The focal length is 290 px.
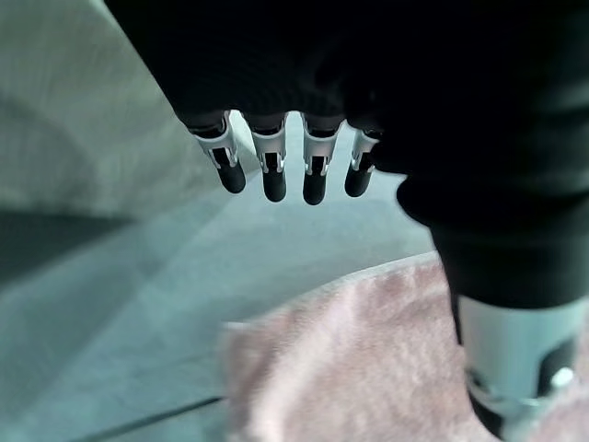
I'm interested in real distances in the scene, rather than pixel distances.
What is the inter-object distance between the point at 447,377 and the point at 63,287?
18.70 inches

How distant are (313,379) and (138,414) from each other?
0.27 meters

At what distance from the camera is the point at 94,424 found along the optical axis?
390mm

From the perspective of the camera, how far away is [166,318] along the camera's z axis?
0.36 m

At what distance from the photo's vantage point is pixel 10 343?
417mm

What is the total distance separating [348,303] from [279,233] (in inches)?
4.53

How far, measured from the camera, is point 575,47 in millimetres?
39

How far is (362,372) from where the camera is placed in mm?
259

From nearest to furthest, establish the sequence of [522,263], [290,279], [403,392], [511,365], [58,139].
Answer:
[522,263] → [511,365] → [58,139] → [403,392] → [290,279]

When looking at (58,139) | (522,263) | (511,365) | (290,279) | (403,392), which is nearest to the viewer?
(522,263)

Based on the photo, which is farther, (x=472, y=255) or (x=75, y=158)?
(x=75, y=158)

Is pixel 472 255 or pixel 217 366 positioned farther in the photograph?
pixel 217 366

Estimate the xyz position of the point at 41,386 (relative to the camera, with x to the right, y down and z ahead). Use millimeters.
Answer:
(-369, 211, 407)

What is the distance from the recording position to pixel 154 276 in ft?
1.20

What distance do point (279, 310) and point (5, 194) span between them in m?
0.23

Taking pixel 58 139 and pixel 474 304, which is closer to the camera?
pixel 474 304

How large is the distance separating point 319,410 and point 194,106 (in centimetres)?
26.4

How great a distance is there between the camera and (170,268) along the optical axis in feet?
1.18

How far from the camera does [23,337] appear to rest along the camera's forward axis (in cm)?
41.1

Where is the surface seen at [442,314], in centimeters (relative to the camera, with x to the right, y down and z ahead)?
(12.3, 6.7, 25.1)

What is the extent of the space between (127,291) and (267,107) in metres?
0.37

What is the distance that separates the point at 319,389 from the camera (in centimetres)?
26.2

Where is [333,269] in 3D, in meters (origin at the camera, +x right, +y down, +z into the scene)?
(0.036, 0.035, 0.317)
